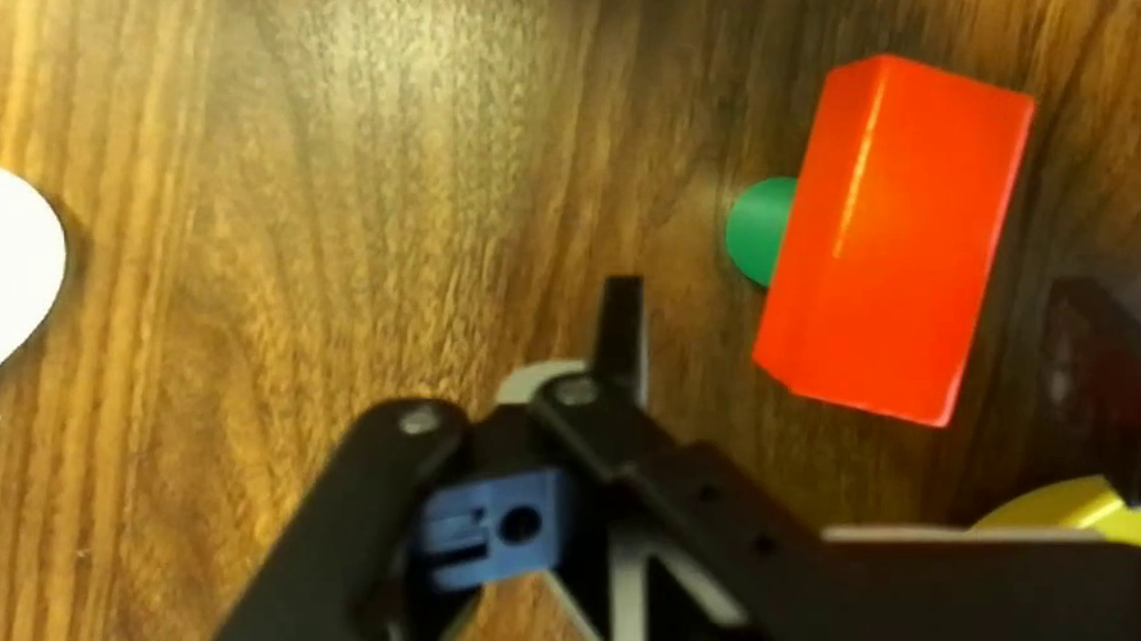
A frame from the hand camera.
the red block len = 6 cm
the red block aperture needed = 4 cm
